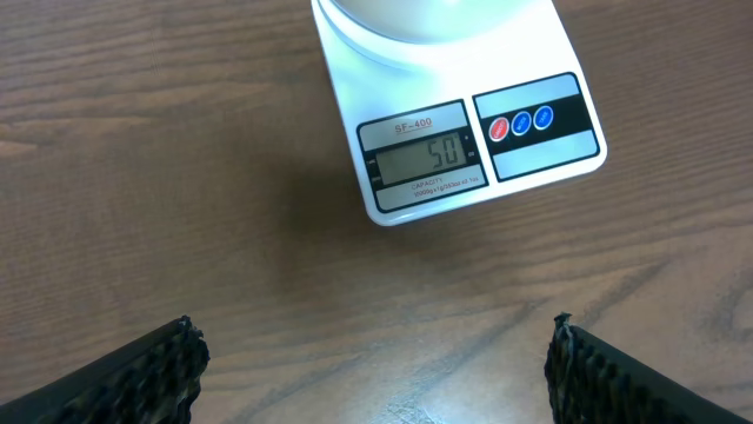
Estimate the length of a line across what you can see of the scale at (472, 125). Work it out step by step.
Actual span ≈ 15.0 cm
Edge pixels: (342, 116), (575, 53)
Apparent span = √((575 - 342)² + (116 - 53)²) = 241 px
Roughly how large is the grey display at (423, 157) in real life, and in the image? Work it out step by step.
Actual span ≈ 5.1 cm
Edge pixels: (380, 169), (463, 147)
Apparent span = √((463 - 380)² + (169 - 147)²) = 86 px
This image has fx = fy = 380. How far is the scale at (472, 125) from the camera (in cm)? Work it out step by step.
Depth = focal length · actual span / apparent span = 380 · 15.0 / 241 = 23.7 cm
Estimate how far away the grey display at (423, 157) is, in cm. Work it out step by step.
Depth = focal length · actual span / apparent span = 380 · 5.1 / 86 = 22.5 cm
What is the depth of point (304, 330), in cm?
22.0
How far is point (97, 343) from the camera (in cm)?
21.8
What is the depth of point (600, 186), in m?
0.239
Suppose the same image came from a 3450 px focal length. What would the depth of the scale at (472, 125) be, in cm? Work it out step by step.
Depth = focal length · actual span / apparent span = 3450 · 15.0 / 241 = 214.7 cm
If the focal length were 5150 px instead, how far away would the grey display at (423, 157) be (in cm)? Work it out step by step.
Depth = focal length · actual span / apparent span = 5150 · 5.1 / 86 = 305.4 cm
